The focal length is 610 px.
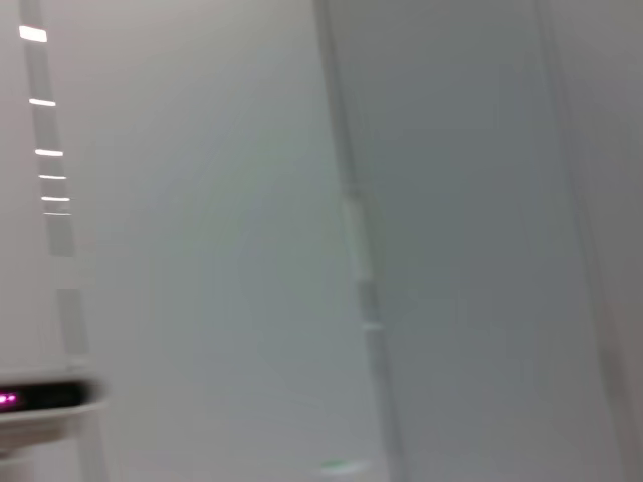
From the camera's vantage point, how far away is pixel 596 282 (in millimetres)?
550

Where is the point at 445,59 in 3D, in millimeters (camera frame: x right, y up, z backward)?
(131, 204, -683)

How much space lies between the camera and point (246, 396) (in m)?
0.836

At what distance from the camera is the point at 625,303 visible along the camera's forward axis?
0.526 meters

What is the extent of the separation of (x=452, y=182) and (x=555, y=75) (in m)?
0.183

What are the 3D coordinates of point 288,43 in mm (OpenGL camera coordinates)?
(-58, 294, -902)

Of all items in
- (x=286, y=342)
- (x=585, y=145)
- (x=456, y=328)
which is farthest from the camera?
(x=286, y=342)

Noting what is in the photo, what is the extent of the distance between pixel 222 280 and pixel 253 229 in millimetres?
84

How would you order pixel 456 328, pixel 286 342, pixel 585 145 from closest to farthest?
pixel 585 145
pixel 456 328
pixel 286 342

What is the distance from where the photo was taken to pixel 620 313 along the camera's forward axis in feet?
1.747

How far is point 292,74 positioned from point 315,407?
48.5cm

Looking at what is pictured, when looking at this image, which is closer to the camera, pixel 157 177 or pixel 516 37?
pixel 516 37

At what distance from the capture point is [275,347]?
85.5 cm

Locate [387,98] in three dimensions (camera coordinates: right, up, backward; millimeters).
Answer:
(78, 188, -796)

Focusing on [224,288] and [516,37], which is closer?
[516,37]

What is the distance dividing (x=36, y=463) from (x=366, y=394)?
438 millimetres

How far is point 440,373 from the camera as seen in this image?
79.0cm

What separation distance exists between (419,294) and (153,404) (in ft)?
1.230

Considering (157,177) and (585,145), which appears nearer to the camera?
(585,145)

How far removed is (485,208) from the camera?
0.664m

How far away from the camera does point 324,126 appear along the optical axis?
0.913 metres

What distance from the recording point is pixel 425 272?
0.783m

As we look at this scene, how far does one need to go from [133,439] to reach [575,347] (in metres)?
0.544
